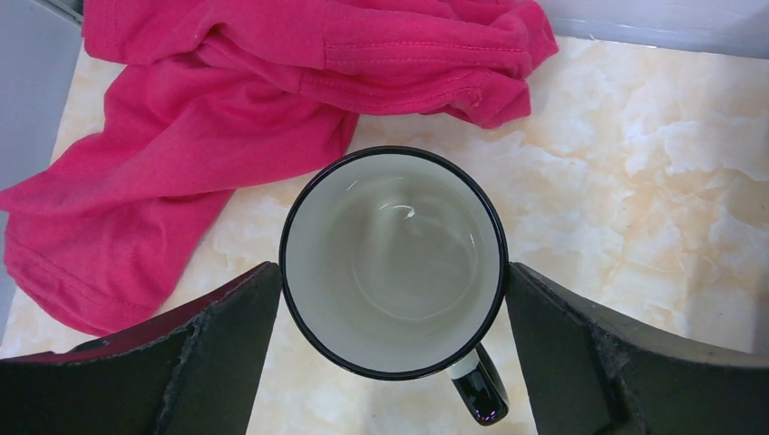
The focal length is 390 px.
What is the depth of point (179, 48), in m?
0.233
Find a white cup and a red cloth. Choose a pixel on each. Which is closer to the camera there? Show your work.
White cup: pixel (394, 248), depth ≈ 16.9 cm
Red cloth: pixel (247, 85), depth ≈ 23.8 cm
Depths: 16.9 < 23.8
Closer to the camera: white cup
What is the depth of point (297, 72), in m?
0.207
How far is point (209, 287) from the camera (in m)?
0.265
